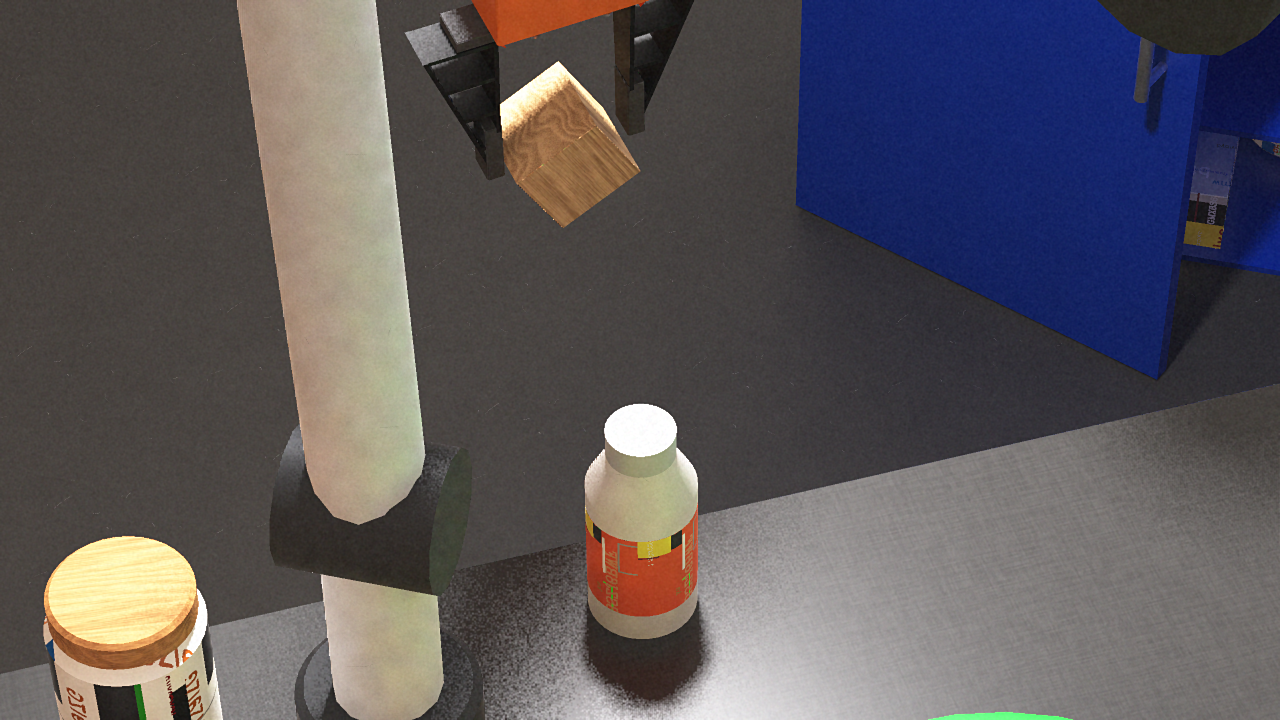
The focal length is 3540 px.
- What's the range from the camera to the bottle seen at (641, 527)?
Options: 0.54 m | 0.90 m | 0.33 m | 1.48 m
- 1.48 m
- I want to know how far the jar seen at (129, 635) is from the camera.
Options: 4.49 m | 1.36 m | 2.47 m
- 1.36 m
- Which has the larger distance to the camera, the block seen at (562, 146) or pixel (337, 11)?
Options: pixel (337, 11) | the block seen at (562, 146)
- the block seen at (562, 146)
